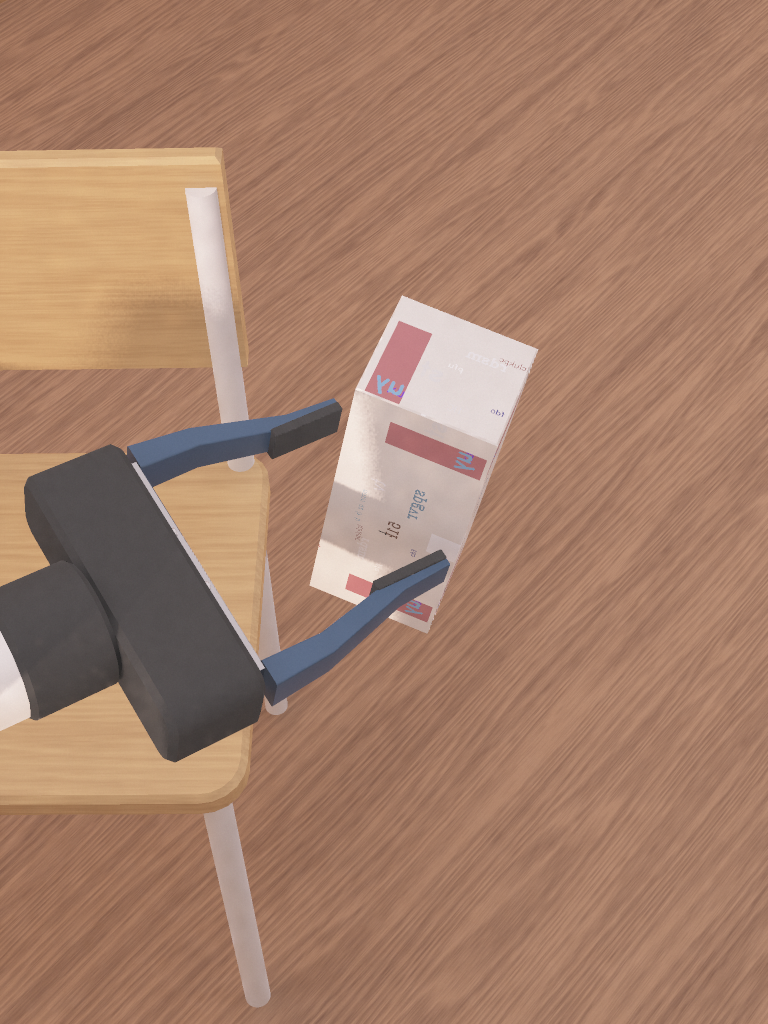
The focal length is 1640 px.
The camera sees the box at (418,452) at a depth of 0.8 metres.
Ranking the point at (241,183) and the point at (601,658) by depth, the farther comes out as the point at (241,183).
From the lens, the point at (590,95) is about 2.8 metres away.
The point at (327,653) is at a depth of 0.8 metres.
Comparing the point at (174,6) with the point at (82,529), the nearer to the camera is the point at (82,529).
